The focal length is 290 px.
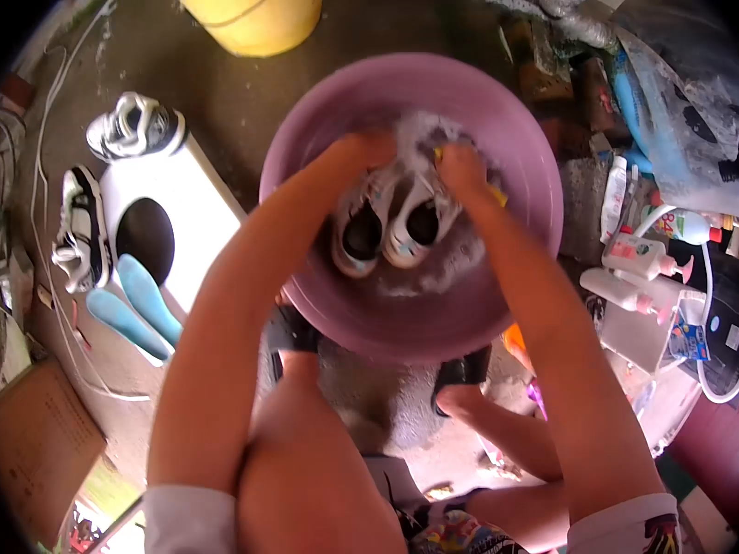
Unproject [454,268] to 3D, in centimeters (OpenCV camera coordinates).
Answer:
(16.5, -1.7, 53.8)

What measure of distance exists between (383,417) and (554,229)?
23.40 inches

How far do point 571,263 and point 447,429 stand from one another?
0.57 m

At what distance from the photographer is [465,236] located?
525 millimetres

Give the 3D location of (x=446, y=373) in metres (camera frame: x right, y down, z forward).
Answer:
(0.182, 0.230, 0.630)

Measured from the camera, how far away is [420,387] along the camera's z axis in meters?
0.65

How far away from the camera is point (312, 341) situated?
0.52 metres

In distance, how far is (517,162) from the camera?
1.375ft

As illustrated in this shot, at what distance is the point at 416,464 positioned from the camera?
2.507ft

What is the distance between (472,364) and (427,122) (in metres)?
0.50

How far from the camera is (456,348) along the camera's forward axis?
41.7cm

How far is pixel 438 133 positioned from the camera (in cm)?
46.2

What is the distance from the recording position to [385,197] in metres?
0.46

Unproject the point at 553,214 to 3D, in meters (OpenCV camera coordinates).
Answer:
(0.308, -0.109, 0.399)

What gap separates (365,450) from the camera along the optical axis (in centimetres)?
70.5

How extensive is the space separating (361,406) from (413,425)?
170 mm

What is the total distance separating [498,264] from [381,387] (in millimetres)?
442
